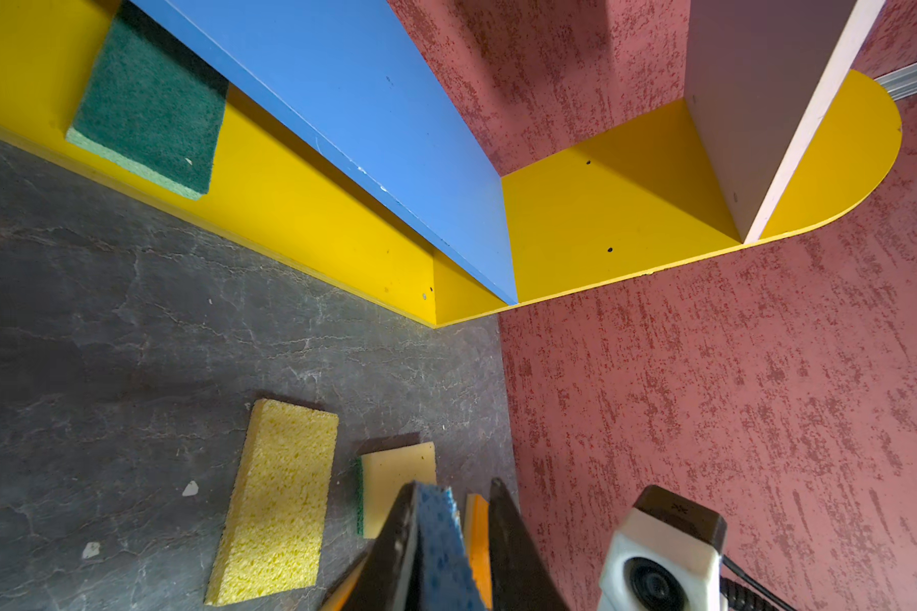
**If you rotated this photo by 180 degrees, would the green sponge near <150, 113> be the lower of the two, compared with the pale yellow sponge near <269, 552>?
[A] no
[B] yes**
[B] yes

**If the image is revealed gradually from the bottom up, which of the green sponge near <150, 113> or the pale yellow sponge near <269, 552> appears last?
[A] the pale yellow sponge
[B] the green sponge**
[B] the green sponge

